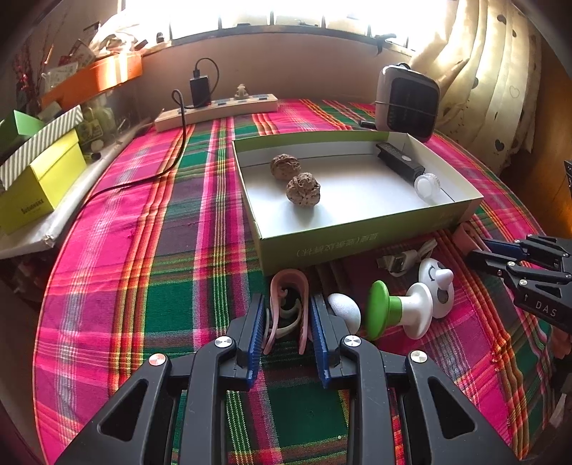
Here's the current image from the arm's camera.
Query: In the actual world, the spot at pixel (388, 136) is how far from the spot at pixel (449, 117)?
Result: 515 millimeters.
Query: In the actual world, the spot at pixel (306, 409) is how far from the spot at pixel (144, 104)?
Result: 718 millimeters.
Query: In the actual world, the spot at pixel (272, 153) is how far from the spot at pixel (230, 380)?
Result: 220 millimeters.
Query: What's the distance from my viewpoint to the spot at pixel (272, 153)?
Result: 229 millimeters.
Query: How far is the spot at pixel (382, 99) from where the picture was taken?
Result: 277 millimeters.
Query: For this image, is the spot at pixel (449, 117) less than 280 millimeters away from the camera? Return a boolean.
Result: False
